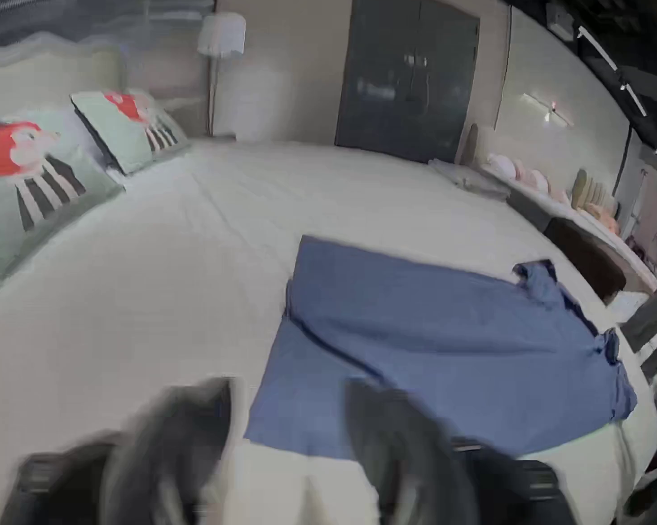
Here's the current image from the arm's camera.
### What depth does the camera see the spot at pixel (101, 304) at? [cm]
22.6

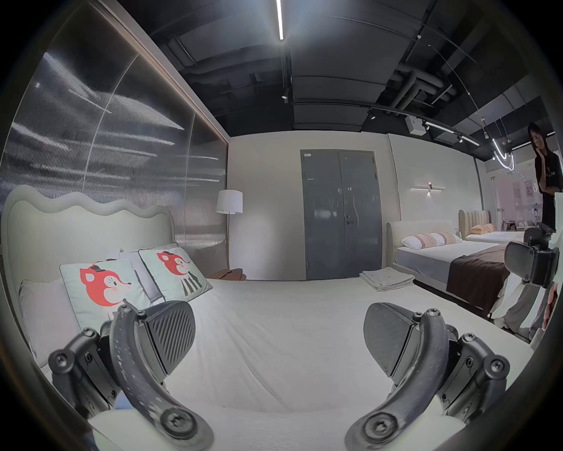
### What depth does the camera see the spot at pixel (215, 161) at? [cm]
247.7

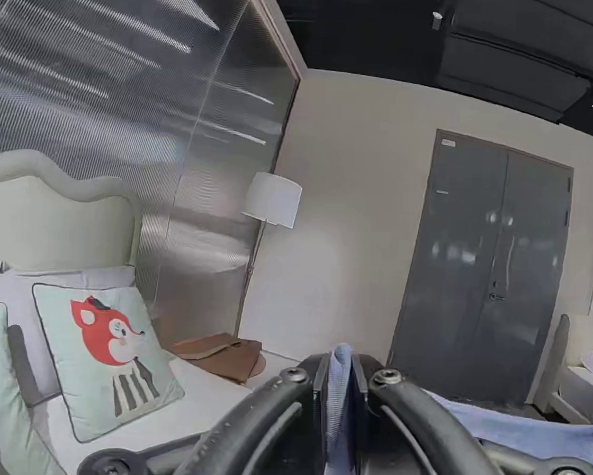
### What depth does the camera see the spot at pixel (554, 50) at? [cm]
128.0

